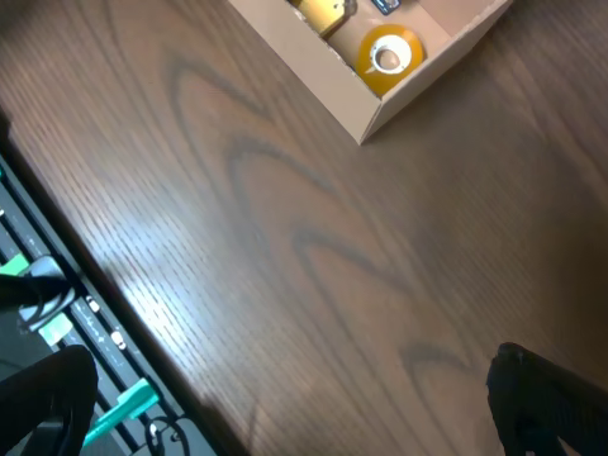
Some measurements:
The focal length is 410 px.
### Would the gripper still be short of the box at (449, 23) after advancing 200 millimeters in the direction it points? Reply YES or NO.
YES

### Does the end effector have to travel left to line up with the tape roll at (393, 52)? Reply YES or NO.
NO

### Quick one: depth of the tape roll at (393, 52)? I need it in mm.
357 millimeters

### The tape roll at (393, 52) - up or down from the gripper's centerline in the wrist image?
Up

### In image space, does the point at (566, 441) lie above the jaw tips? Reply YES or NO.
NO

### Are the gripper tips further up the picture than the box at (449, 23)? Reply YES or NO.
NO

